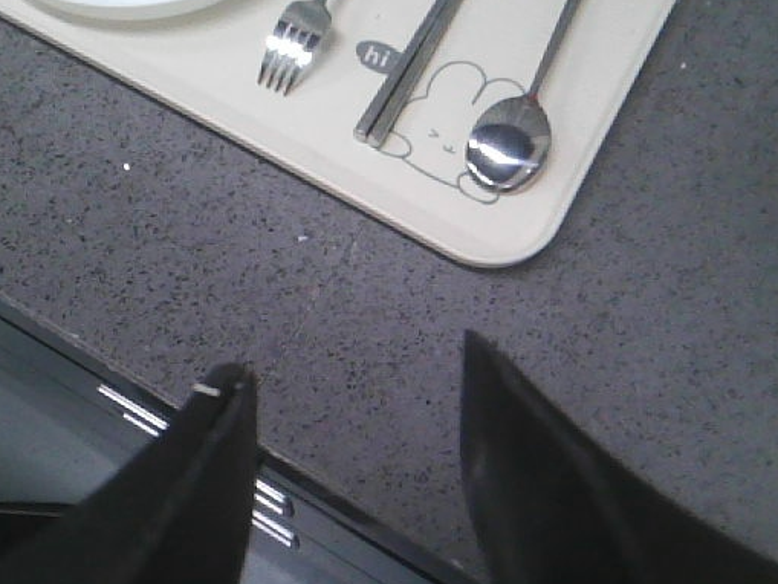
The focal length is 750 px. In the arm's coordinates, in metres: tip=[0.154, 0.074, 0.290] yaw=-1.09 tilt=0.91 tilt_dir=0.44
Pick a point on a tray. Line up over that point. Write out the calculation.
Tray: at (194, 60)
Spot straight below the gripper: (341, 560)
Offset right in the picture ≈ -0.072 m
Offset up in the picture ≈ 0.225 m
Picture right, in the arm's axes = (cos(yaw), sin(yaw)) = (cos(-1.09), sin(-1.09)) = (0.462, -0.887)
Picture up, in the arm's axes = (-sin(yaw), cos(yaw)) = (0.887, 0.462)
Move = offset right × picture right + offset up × picture up = -0.072 × (0.462, -0.887) + 0.225 × (0.887, 0.462) = (0.166, 0.168) m
New position = tip + move = (0.154, 0.074) + (0.166, 0.168) = (0.320, 0.242) m
Length of the move = √(0.166² + 0.168²) = 0.236 m
Lined up before moving (within 0.02 m)? 0.236 ≥ 0.02, so no
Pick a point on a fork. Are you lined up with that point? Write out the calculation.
Fork: at (303, 25)
Spot straight below the gripper: (341, 560)
Offset right in the picture ≈ -0.019 m
Offset up in the picture ≈ 0.236 m
Picture right, in the arm's axes = (cos(yaw), sin(yaw)) = (cos(-1.09), sin(-1.09)) = (0.462, -0.887)
Picture up, in the arm's axes = (-sin(yaw), cos(yaw)) = (0.887, 0.462)
Move = offset right × picture right + offset up × picture up = -0.019 × (0.462, -0.887) + 0.236 × (0.887, 0.462) = (0.201, 0.126) m
New position = tip + move = (0.154, 0.074) + (0.201, 0.126) = (0.355, 0.200) m
Length of the move = √(0.201² + 0.126²) = 0.237 m
Lined up (within 0.02 m)? 0.237 ≥ 0.02, so no
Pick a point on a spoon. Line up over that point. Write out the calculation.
Spoon: at (508, 147)
Spot straight below the gripper: (341, 560)
Offset right in the picture ≈ 0.077 m
Offset up in the picture ≈ 0.171 m
Picture right, in the arm's axes = (cos(yaw), sin(yaw)) = (cos(-1.09), sin(-1.09)) = (0.462, -0.887)
Picture up, in the arm's axes = (-sin(yaw), cos(yaw)) = (0.887, 0.462)
Move = offset right × picture right + offset up × picture up = 0.077 × (0.462, -0.887) + 0.171 × (0.887, 0.462) = (0.187, 0.011) m
New position = tip + move = (0.154, 0.074) + (0.187, 0.011) = (0.341, 0.085) m
Length of the move = √(0.187² + 0.011²) = 0.187 m
Lined up before moving (within 0.02 m)? 0.187 ≥ 0.02, so no
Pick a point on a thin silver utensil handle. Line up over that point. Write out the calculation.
Thin silver utensil handle: at (375, 126)
Spot straight below the gripper: (341, 560)
Offset right in the picture ≈ 0.017 m
Offset up in the picture ≈ 0.185 m
Picture right, in the arm's axes = (cos(yaw), sin(yaw)) = (cos(-1.09), sin(-1.09)) = (0.462, -0.887)
Picture up, in the arm's axes = (-sin(yaw), cos(yaw)) = (0.887, 0.462)
Move = offset right × picture right + offset up × picture up = 0.017 × (0.462, -0.887) + 0.185 × (0.887, 0.462) = (0.172, 0.070) m
New position = tip + move = (0.154, 0.074) + (0.172, 0.070) = (0.326, 0.144) m
Length of the move = √(0.172² + 0.070²) = 0.186 m
Lined up before moving (within 0.02 m)? 0.186 ≥ 0.02, so no
